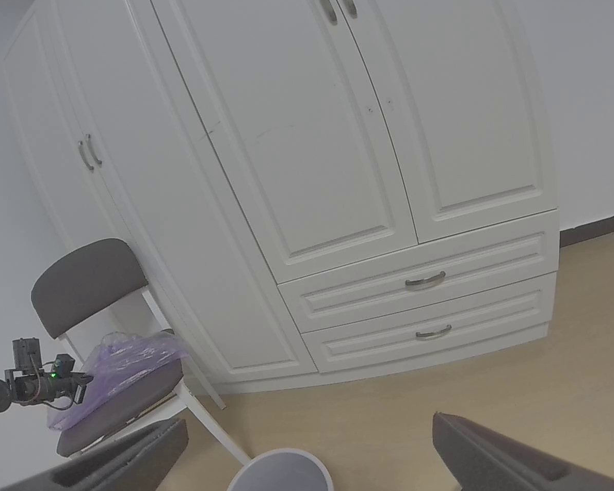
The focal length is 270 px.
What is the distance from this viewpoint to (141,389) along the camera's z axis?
19.12 inches

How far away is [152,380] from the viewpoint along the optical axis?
19.91 inches

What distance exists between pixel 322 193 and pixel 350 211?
0.081 metres

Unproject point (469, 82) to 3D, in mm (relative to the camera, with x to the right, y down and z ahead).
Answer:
(349, -367, 497)

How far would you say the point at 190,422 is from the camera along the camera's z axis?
2.969ft

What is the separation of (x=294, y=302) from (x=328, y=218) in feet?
0.876

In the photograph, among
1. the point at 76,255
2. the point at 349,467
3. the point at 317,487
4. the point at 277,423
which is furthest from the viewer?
the point at 277,423

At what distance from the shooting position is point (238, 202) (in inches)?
26.91

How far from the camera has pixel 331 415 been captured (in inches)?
29.69

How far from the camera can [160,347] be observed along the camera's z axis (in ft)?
1.819

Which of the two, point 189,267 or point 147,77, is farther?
point 189,267

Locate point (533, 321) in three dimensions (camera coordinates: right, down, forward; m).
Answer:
(0.701, 0.207, 0.652)

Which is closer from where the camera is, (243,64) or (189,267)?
(243,64)

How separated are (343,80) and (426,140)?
221 millimetres

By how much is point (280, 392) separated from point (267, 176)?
2.567 ft

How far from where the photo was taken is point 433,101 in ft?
1.733

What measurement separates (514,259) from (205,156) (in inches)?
33.21

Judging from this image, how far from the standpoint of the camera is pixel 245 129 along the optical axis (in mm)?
614

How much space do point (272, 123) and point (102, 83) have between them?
0.544m

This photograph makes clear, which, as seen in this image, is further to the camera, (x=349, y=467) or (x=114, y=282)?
(x=114, y=282)

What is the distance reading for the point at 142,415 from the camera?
472 millimetres

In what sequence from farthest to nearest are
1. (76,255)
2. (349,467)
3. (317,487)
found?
(76,255), (349,467), (317,487)

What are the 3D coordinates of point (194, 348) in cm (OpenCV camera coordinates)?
(-42.8, 38.2, 91.7)
